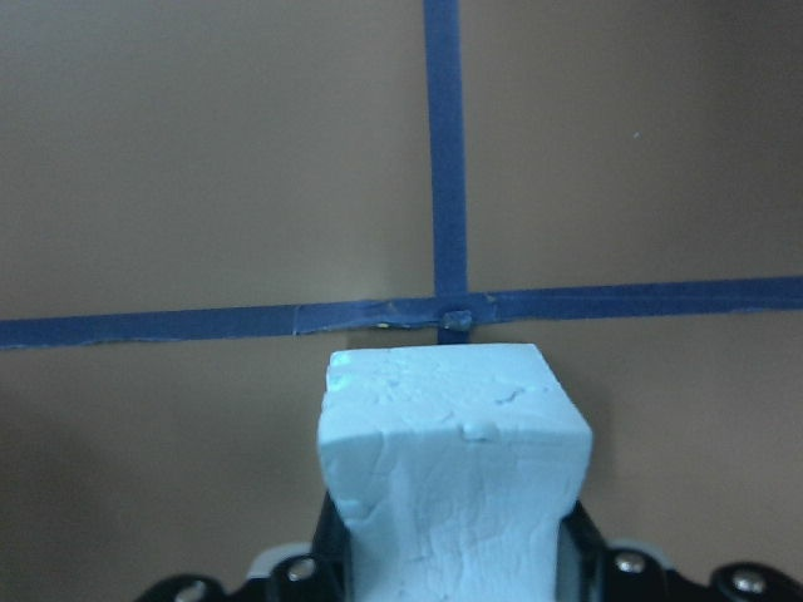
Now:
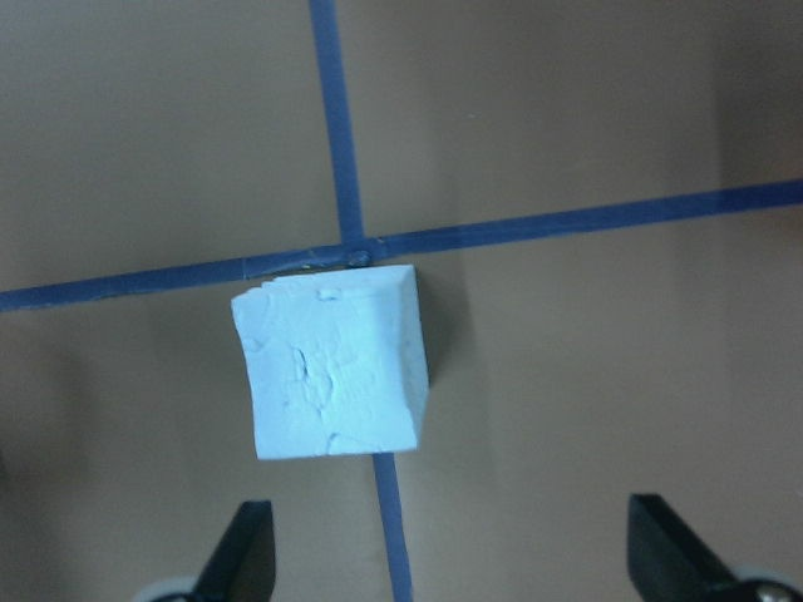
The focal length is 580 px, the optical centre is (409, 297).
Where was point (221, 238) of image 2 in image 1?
[268, 277]
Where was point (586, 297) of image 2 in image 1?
[772, 400]
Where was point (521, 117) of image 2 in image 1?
[708, 144]
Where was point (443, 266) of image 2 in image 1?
[575, 340]
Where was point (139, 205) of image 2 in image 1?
[160, 222]
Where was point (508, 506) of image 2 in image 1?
out of view
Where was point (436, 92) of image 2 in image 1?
[591, 99]
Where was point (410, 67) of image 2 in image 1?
[559, 62]
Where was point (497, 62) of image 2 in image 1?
[682, 65]
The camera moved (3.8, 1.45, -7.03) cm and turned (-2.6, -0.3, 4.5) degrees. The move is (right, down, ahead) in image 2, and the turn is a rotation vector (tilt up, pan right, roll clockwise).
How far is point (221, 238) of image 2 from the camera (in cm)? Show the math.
In image 1: (268, 277)
Lens distortion: small
Corrected for the turn = (268, 277) rotated by (2.6, 0.3, -4.5) degrees = (269, 262)
Disparity in x = 269 - 221 = 48 px
Pixels from centre = 269 - 409 = -140 px
Depth = (focal length * move right - pixels from centre * move ahead) / disparity = (580 * 3.8 - (-140) * (-7.03)) / 48 = (2204 - 984.2) / 48 = 1219.8 / 48 = 25.4 cm
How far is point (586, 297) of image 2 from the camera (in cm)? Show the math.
In image 1: (772, 400)
Lens distortion: small
Corrected for the turn = (772, 400) rotated by (2.6, 0.3, -4.5) degrees = (780, 345)
Disparity in x = 780 - 586 = 194 px
Pixels from centre = 780 - 409 = 371 px
Depth = (focal length * move right - pixels from centre * move ahead) / disparity = (580 * 3.8 - 371 * (-7.03)) / 194 = (2204 - (-2608.13)) / 194 = 4812.13 / 194 = 24.8 cm
